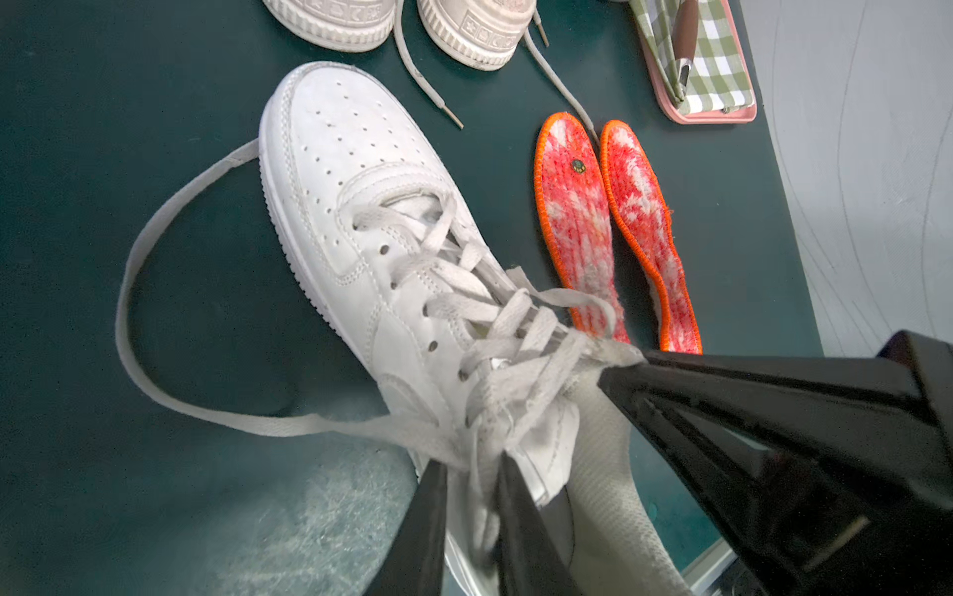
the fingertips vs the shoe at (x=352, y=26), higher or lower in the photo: lower
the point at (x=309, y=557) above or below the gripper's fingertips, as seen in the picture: below
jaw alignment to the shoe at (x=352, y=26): left by 6.5 centimetres; up by 12.7 centimetres
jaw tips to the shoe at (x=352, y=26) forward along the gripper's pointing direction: 16.1 centimetres
